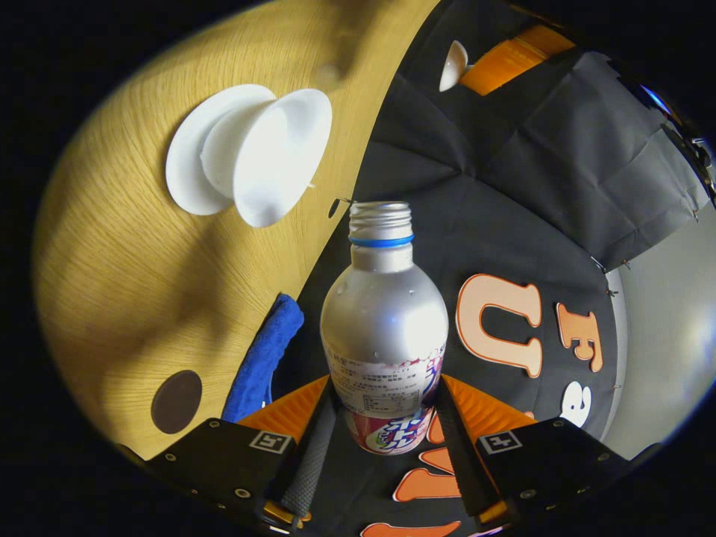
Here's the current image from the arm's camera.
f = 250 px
the surface at (472, 193) z distance from camera ... 28.8 inches
the surface at (508, 209) depth estimate ... 28.5 inches
closer one (the surface at (370, 280), the surface at (458, 155)) ... The surface at (370, 280)
the surface at (461, 431) range from camera ... 2.8 inches
the surface at (461, 431) → the surface at (518, 349) length ... 23.4 inches
front-most of the surface at (518, 349), the surface at (283, 422) ... The surface at (283, 422)
